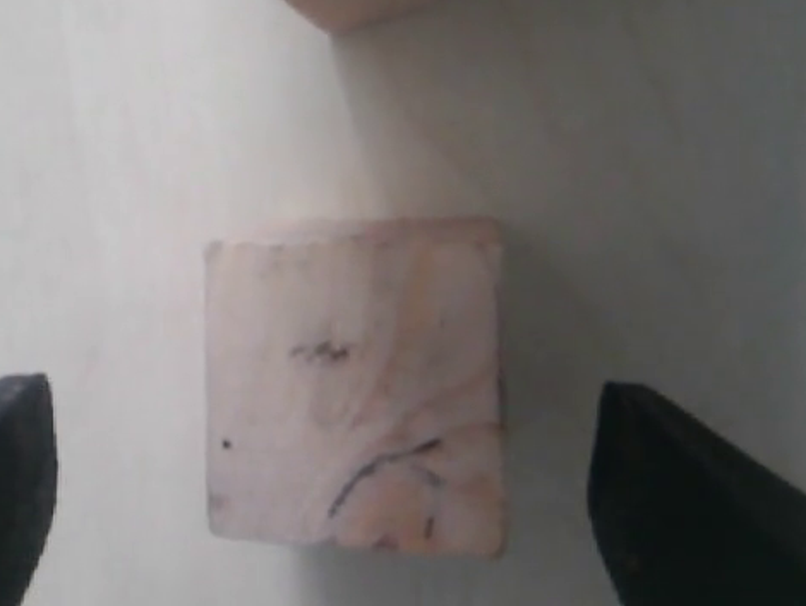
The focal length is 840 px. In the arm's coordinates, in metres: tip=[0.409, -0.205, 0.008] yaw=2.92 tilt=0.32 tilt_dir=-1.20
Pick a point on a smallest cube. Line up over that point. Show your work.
Smallest cube: at (355, 435)
Spot straight below the gripper: (336, 441)
Error right in the image ≈ 0.004 m
Error up in the image ≈ 0.004 m
Image right, in the arm's axes = (cos(yaw), sin(yaw)) = (cos(2.92), sin(2.92)) = (-0.976, 0.220)
Image up, in the arm's axes = (-sin(yaw), cos(yaw)) = (-0.220, -0.976)
Move = error right × image right + error up × image up = 0.004 × (-0.976, 0.220) + 0.004 × (-0.220, -0.976) = (-0.005, -0.003) m
New position = tip + move = (0.409, -0.205) + (-0.005, -0.003) = (0.404, -0.208) m
Distance to move = √((-0.005)² + (-0.003)²) = 0.006 m
Lined up already (within 0.02 m)? 0.006 < 0.02, so yes
